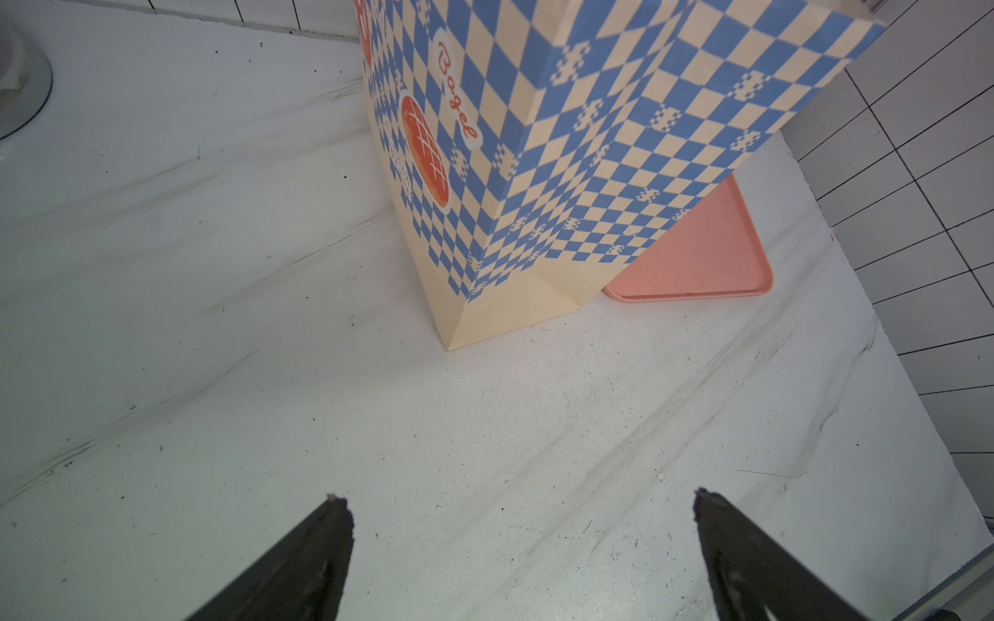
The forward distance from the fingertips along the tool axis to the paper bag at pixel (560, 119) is 6.5 cm.
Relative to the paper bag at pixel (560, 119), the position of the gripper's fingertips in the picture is lower.
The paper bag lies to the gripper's right.
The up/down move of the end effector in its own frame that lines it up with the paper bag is 8.9 cm up.
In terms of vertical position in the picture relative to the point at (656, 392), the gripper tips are further down.
